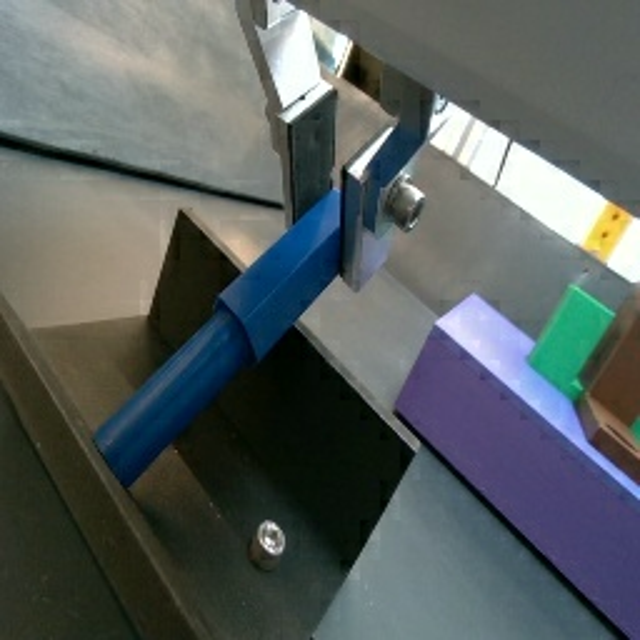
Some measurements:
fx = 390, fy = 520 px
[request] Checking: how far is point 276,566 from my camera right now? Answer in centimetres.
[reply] 12.0 centimetres.
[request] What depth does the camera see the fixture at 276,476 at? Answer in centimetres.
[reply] 14.7 centimetres.
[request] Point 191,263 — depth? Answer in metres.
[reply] 0.163 metres.
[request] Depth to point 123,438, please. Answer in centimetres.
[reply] 10.5 centimetres.
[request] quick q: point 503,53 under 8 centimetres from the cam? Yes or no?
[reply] Yes.
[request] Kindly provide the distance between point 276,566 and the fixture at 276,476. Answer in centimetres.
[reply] 3.0 centimetres.
